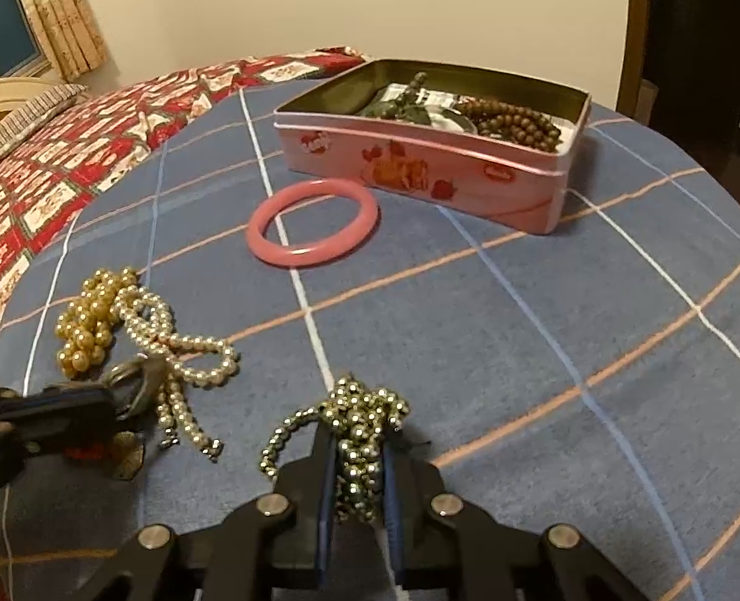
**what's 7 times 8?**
7 times 8 is 56.

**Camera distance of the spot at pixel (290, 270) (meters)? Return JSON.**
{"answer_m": 0.196}

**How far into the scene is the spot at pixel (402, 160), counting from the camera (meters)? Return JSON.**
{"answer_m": 0.210}

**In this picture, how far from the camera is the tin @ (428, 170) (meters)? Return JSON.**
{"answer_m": 0.205}

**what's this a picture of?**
it shows a gripper picking up beads from a blue checked cloth, with other beads, a pink ring and a pink tin nearby.

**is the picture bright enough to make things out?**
yes, it's lit well enough to see the main objects, though the right edge at the back is very dark.

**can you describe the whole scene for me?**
a black gripper is holding a bunch of shiny beads over a blue cloth with white, orange and light blue lines. more strings of beads, a pink ring and an open pink tin with beads inside are on the cloth too. behind it there's a red patterned cover, a pale wall and a bit of curtain.

